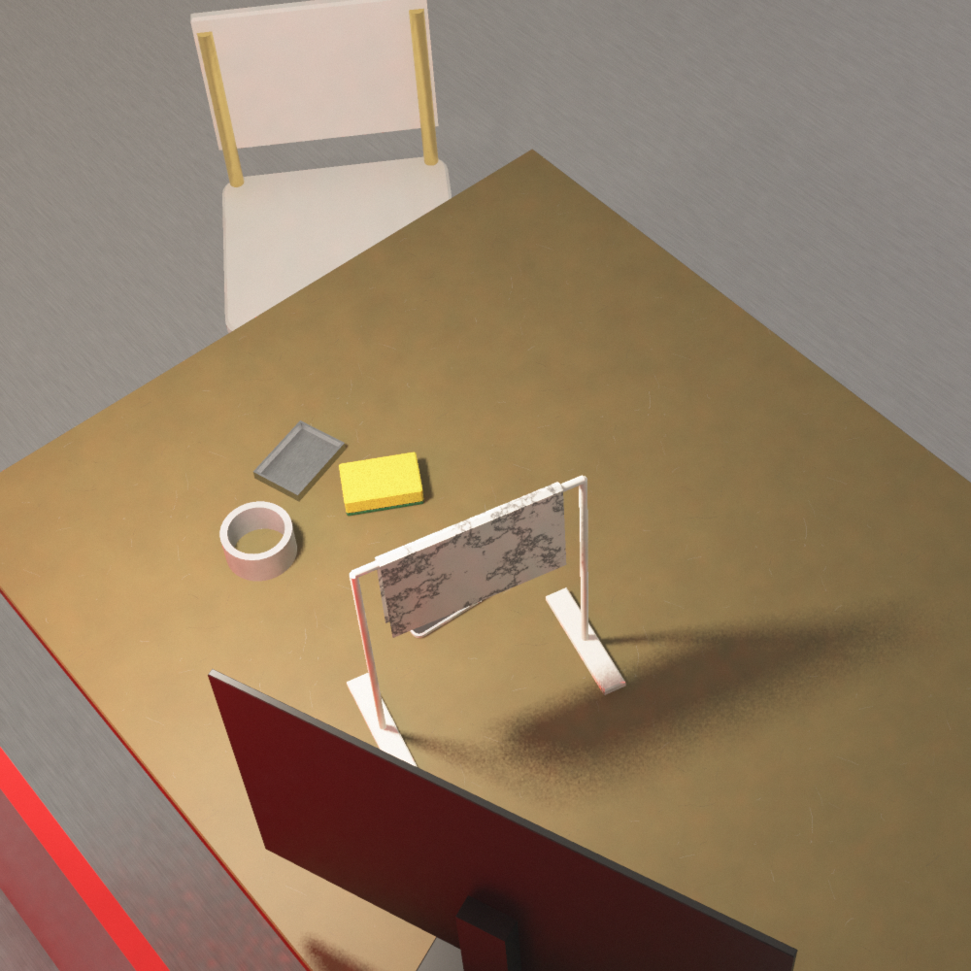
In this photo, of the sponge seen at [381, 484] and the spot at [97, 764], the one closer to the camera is the sponge seen at [381, 484].
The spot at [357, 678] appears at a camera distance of 7.2 feet.
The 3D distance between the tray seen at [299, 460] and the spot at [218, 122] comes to 3.6 feet.
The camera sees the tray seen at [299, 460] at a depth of 8.0 feet.
